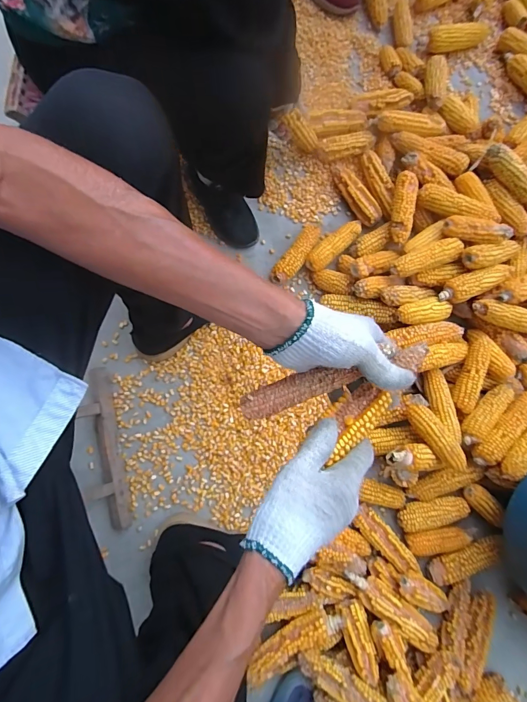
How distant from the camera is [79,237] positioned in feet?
0.913

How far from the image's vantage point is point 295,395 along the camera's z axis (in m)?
0.372

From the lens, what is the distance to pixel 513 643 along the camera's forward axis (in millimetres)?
695

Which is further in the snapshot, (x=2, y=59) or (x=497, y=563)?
(x=2, y=59)

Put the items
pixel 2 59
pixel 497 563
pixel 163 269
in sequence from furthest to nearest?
pixel 2 59 → pixel 497 563 → pixel 163 269

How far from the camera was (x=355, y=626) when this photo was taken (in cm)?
64.2

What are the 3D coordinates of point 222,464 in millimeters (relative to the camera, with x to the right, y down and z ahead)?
(-81, 224, 747)

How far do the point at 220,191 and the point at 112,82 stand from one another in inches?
17.97

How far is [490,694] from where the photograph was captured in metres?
0.662

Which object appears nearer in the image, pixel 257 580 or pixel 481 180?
pixel 257 580

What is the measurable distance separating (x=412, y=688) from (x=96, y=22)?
3.549ft

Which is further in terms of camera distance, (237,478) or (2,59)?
(2,59)

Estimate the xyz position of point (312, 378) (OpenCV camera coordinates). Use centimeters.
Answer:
(5.0, 2.7, 36.6)

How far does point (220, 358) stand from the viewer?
77.3 cm

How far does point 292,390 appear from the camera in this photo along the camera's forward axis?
1.221 feet

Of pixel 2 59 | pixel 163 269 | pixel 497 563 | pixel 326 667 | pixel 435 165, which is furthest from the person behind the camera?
pixel 2 59

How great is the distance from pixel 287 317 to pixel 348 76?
2.917ft

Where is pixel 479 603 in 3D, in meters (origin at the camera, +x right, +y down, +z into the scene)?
(0.406, 0.470, 0.690)

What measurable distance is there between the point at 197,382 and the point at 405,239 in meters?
0.532

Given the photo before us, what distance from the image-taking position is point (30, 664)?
338 millimetres

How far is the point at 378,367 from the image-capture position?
0.328 meters

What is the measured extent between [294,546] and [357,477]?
0.079 meters

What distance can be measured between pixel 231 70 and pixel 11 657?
0.641 meters
